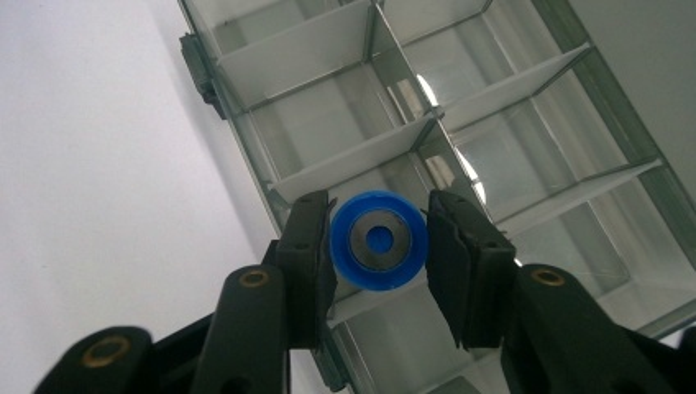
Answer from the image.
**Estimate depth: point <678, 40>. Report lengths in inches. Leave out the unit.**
6.6

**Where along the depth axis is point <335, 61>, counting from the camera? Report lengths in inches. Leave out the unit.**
6.2

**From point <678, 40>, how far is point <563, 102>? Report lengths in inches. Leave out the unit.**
2.5

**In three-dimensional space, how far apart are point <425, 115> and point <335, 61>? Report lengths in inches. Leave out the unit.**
2.3

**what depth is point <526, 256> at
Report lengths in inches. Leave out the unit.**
6.2

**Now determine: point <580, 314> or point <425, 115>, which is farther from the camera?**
point <425, 115>

